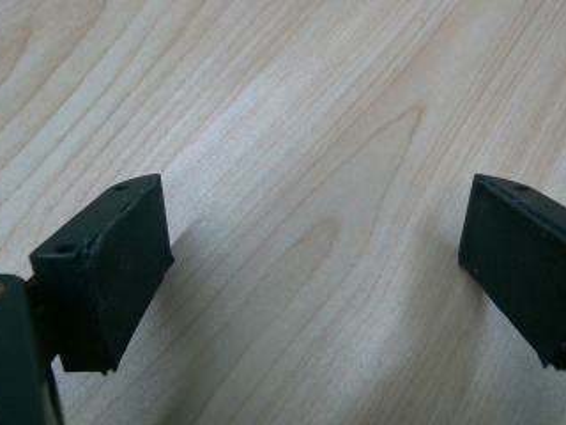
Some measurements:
Can you measure the point at (59, 167) to the wooden table at (271, 107)?
2.6 inches.

Along the viewing direction, how far away is the wooden table at (271, 107)?
4.8 inches.

How far is the point at (257, 38) from where the picture was taken?
5.2 inches.

